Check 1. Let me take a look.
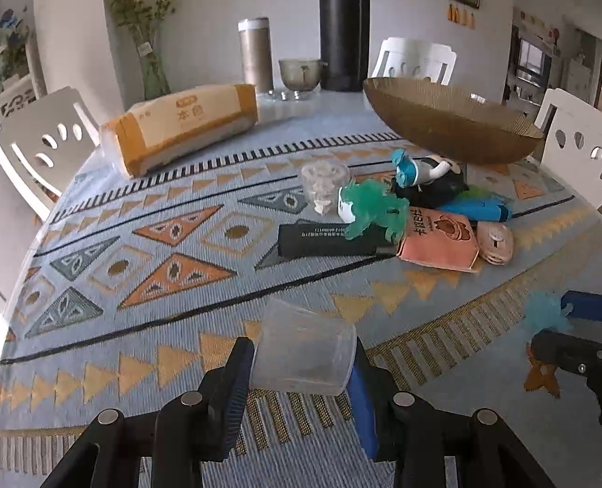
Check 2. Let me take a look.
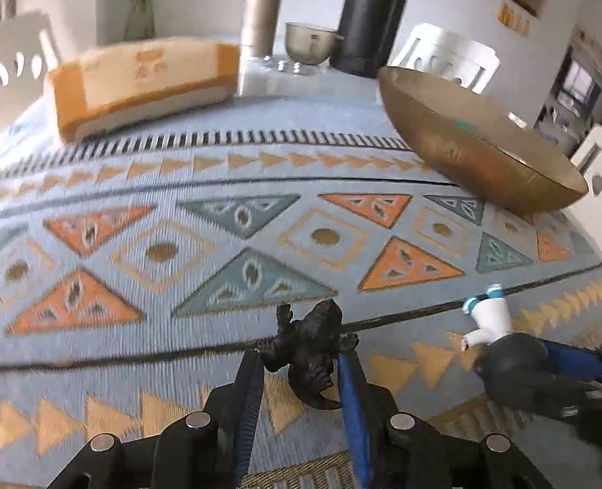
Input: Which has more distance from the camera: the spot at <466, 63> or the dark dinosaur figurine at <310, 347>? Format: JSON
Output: {"result": "spot at <466, 63>"}
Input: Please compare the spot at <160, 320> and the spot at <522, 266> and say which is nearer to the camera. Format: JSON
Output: {"result": "spot at <160, 320>"}
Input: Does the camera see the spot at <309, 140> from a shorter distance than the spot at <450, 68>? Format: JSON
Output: {"result": true}
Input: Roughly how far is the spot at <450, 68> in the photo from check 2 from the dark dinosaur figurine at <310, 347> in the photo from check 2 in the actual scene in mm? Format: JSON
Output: {"result_mm": 871}
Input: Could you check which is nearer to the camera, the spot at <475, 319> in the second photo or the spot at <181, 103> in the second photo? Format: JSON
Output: {"result": "spot at <475, 319> in the second photo"}
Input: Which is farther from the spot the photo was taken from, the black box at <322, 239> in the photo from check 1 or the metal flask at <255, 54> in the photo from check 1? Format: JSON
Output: {"result": "metal flask"}
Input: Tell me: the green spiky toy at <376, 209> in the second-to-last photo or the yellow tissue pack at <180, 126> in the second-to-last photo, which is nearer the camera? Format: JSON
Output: {"result": "green spiky toy"}
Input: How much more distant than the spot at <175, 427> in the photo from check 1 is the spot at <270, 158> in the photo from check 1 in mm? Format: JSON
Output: {"result_mm": 249}
